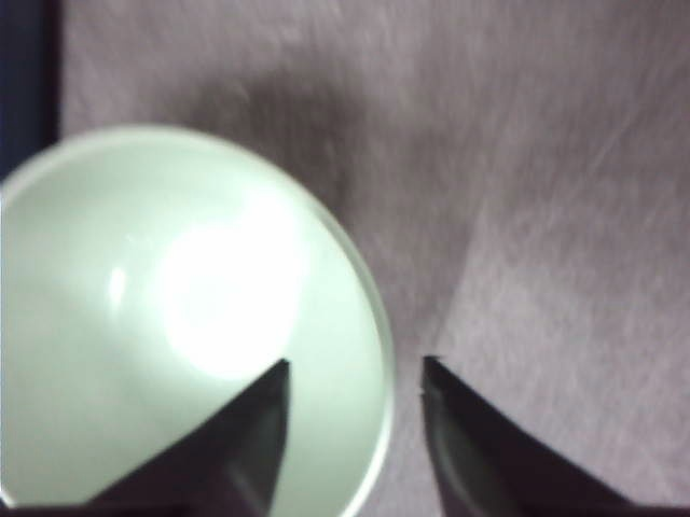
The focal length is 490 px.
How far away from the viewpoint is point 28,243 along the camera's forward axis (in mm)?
158

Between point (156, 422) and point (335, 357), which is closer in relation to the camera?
point (335, 357)

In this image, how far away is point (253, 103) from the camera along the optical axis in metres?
0.181

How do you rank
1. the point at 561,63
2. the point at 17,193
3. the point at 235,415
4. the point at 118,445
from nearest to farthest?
the point at 235,415, the point at 17,193, the point at 561,63, the point at 118,445

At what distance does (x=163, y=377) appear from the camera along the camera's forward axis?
0.200 meters

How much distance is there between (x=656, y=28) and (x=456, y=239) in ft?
0.305

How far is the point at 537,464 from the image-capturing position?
0.076m

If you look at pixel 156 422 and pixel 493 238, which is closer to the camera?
pixel 493 238

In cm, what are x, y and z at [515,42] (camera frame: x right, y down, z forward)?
(5.4, -7.2, 16.5)

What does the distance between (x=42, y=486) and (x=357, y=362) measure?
4.50 inches

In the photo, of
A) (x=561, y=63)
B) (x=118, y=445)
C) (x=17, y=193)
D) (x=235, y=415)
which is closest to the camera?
(x=235, y=415)

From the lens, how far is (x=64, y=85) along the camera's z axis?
191 millimetres

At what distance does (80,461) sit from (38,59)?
5.89 inches

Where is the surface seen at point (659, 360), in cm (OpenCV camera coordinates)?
(10.6, 3.6, 17.0)

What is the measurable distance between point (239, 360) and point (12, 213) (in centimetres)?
9.2

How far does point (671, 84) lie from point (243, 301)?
0.167 metres

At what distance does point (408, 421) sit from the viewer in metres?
0.186

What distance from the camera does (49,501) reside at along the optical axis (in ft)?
0.532

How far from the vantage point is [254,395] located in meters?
0.102

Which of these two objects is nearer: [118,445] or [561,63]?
[561,63]

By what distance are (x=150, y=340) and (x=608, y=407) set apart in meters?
0.177

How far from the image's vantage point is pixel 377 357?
0.143m

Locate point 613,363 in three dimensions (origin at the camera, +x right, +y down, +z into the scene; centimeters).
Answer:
(9.1, 3.7, 17.2)
